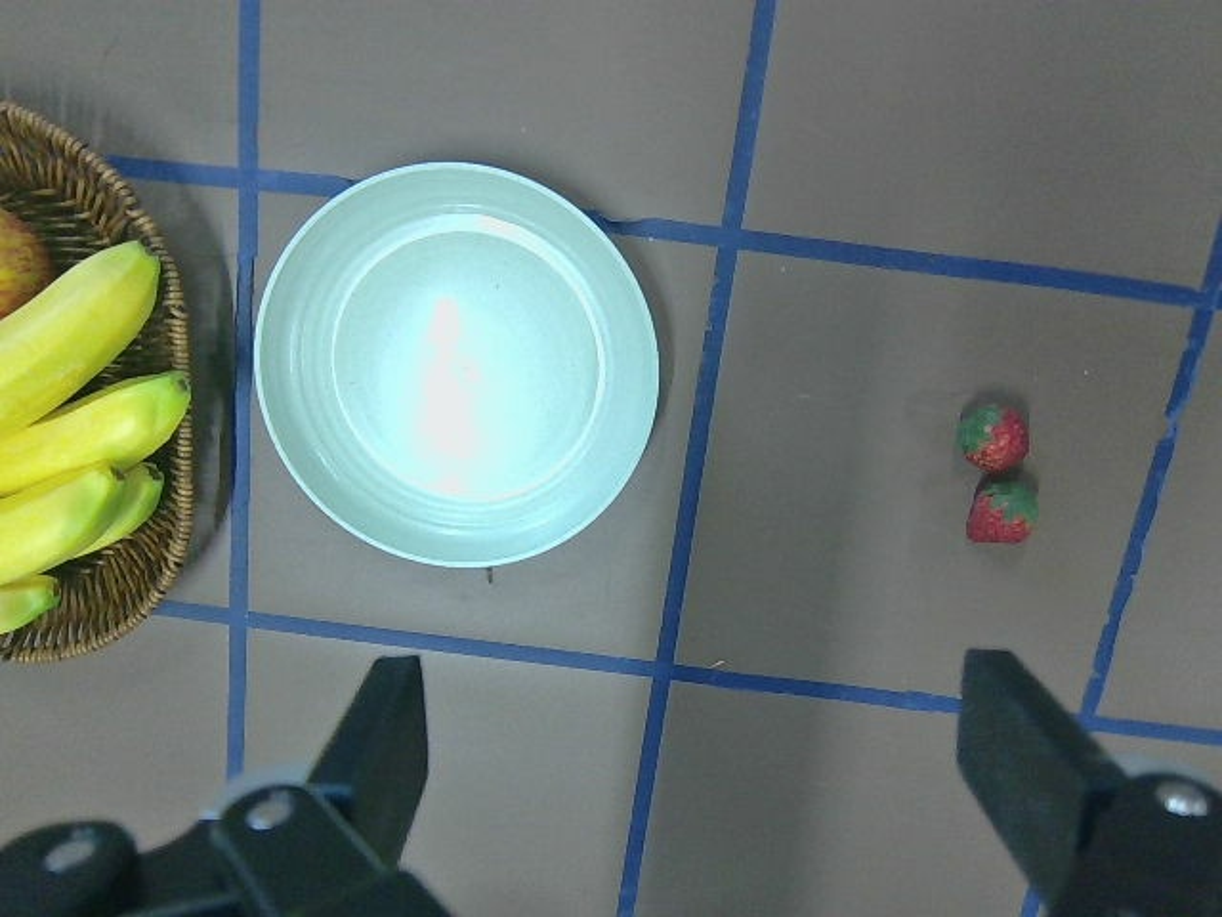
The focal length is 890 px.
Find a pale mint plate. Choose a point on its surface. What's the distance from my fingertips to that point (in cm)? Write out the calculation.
Where the fingertips would meet: at (690, 672), depth ~ 15.9 cm
Pale mint plate: at (455, 344), depth ~ 44.7 cm
Forward = object depth - fingertip depth = 44.7 - 15.9 = 28.8 cm
Right of the fingertips ~ -9.7 cm
Down from the fingertips ~ -9.4 cm
Total distance = sqrt(forward**2 + right**2 + down**2) = sqrt(28.8**2 + (-9.7)**2 + (-9.4)**2) = 31.8 cm
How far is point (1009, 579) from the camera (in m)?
0.48
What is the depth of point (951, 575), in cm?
47.9
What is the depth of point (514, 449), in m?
0.46
